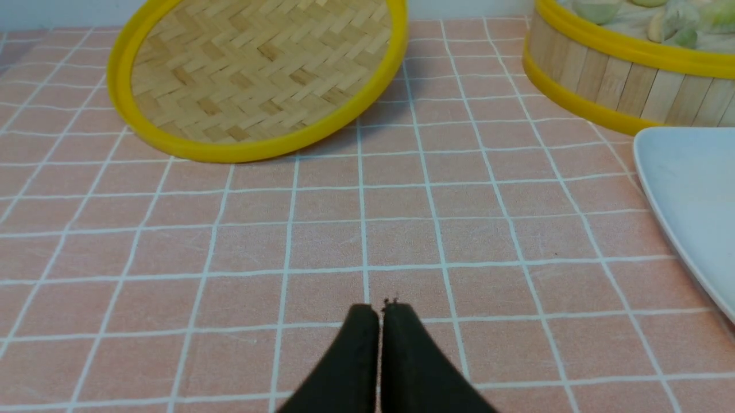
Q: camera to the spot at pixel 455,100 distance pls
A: 18 inches, roughly.
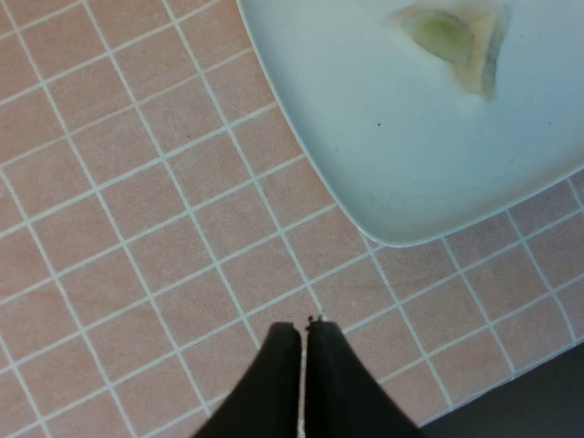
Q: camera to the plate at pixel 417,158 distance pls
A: 14 inches, roughly.
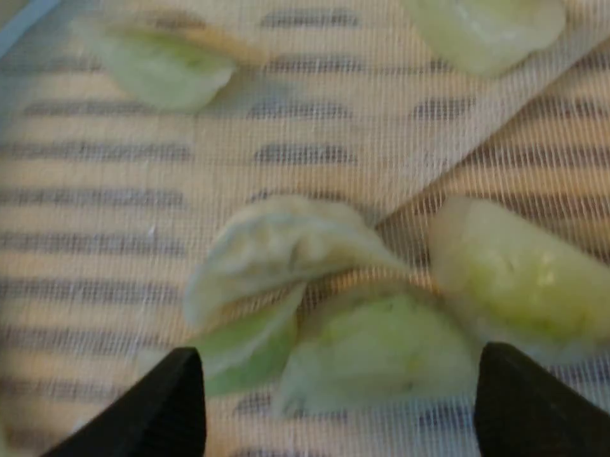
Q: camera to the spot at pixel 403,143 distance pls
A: 6 inches, roughly.
